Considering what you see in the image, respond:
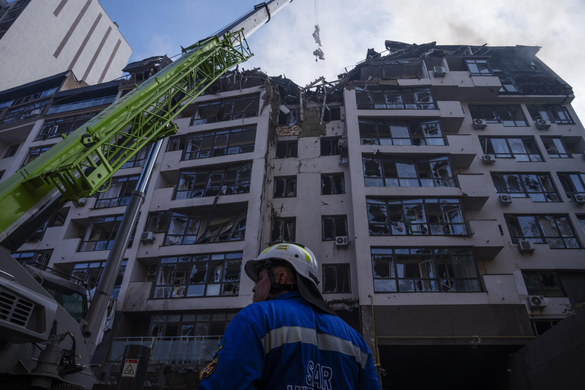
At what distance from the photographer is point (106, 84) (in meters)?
31.1

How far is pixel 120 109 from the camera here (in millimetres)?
10352

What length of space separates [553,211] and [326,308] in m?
23.2

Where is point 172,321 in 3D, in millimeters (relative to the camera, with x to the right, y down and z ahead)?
(-6225, 6568, 18547)

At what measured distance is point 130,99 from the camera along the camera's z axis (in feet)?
35.6

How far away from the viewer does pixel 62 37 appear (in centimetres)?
4469

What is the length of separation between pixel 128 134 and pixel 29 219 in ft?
14.3

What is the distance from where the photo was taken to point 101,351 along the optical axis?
17484 millimetres

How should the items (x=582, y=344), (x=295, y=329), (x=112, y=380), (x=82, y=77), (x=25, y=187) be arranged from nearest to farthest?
(x=295, y=329), (x=25, y=187), (x=582, y=344), (x=112, y=380), (x=82, y=77)

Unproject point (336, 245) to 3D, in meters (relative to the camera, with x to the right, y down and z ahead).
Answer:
(2.43, 2.77, 19.72)

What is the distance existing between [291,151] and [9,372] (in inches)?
813

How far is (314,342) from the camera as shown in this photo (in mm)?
2457

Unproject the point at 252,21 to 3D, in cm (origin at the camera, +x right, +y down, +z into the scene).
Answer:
(-208, -906, 1864)

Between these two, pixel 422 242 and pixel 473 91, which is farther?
pixel 473 91

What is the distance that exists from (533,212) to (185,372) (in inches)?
804

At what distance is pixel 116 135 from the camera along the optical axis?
10.4 m

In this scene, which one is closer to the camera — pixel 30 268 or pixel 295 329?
pixel 295 329

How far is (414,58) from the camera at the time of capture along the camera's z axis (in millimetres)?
26703

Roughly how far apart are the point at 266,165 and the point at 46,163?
1571 cm

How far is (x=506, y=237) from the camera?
19.8 metres

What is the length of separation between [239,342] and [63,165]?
25.5 ft

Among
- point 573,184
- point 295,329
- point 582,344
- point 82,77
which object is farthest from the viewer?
point 82,77

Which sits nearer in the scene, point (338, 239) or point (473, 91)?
point (338, 239)
